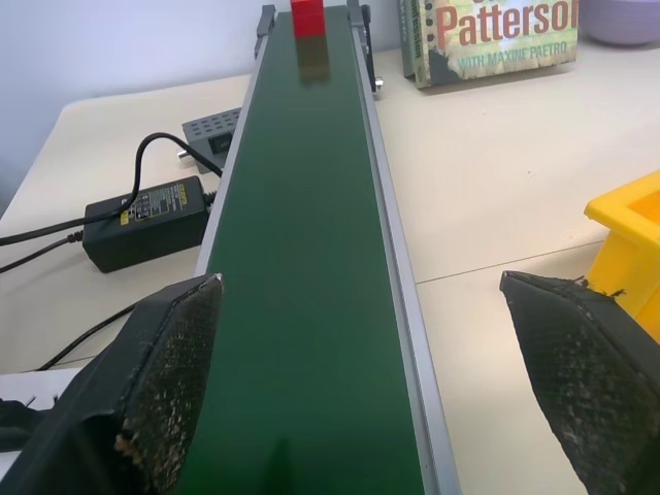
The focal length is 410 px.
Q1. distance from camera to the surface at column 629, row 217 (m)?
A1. 0.173

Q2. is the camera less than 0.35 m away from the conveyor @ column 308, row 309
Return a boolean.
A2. True

